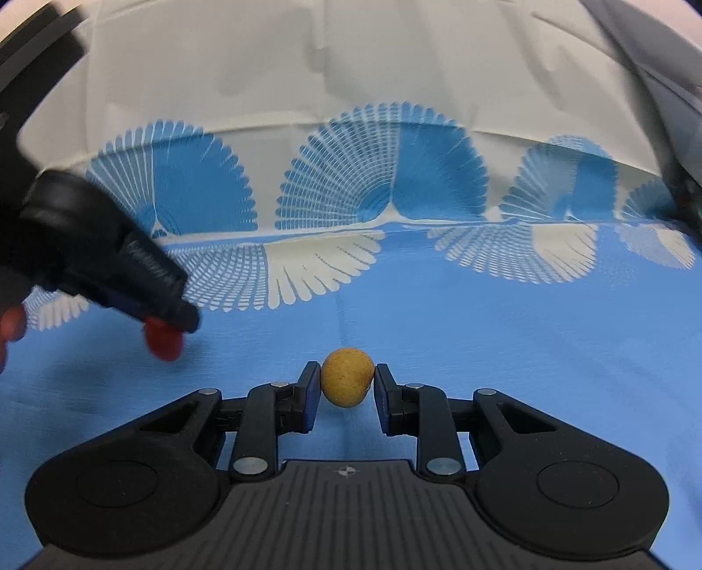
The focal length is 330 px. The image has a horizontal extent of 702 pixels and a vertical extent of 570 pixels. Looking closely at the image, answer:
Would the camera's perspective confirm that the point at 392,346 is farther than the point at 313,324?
No

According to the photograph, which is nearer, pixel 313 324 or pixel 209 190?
pixel 313 324

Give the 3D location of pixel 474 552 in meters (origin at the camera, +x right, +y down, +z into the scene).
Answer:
(0.018, 0.038, 0.034)

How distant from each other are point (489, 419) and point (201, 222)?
1.249 feet

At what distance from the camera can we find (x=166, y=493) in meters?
0.04

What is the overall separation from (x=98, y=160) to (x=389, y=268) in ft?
1.27

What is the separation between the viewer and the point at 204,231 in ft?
1.22

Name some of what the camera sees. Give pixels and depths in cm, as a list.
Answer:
- yellow fruit [348,382]: 12.8 cm

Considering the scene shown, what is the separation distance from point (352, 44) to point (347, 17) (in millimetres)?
40

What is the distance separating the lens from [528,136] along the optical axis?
357 millimetres

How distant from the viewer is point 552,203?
403mm

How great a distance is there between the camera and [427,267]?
1.031 ft

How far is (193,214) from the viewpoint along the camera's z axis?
36.0 centimetres

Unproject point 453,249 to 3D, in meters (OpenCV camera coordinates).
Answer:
(0.113, -0.047, 0.336)

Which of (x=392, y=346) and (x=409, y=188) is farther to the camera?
(x=409, y=188)

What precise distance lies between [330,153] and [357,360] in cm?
28.9

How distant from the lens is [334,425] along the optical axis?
0.606 feet

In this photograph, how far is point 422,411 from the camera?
8.1cm
